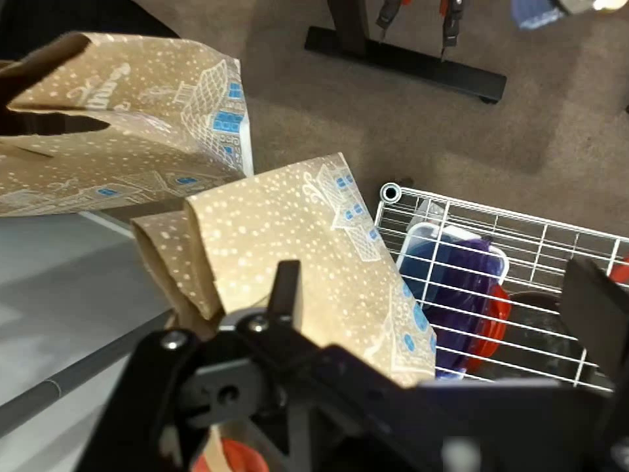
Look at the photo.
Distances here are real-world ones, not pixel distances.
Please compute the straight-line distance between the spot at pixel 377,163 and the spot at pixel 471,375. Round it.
1.0 metres

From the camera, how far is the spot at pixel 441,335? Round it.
0.8 metres

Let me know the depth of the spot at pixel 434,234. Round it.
0.9 metres

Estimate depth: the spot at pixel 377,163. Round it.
1.7 metres

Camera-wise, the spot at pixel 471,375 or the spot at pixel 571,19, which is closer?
the spot at pixel 471,375

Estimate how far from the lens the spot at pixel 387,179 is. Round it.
1.7 metres

